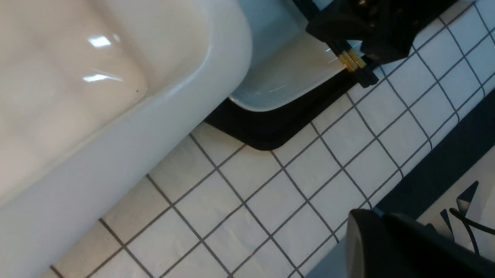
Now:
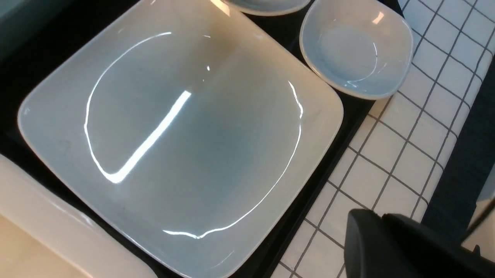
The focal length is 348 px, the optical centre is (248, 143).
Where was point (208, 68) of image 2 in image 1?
out of view
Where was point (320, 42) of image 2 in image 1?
out of view
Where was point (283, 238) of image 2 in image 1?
[321, 104]
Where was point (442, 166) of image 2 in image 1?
[485, 94]
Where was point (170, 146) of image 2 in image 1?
out of view
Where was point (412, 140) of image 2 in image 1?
[467, 59]
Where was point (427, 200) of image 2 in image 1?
[459, 120]
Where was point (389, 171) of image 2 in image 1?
[436, 80]
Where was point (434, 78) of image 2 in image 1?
out of view
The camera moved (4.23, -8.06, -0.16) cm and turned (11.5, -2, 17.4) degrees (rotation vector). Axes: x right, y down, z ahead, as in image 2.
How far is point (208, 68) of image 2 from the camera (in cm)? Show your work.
Match in image 1: out of view, so can't triangulate
Estimated depth ≈ 35.7 cm
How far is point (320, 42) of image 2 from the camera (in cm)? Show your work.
Match in image 1: out of view, so can't triangulate
Estimated depth ≈ 39.8 cm
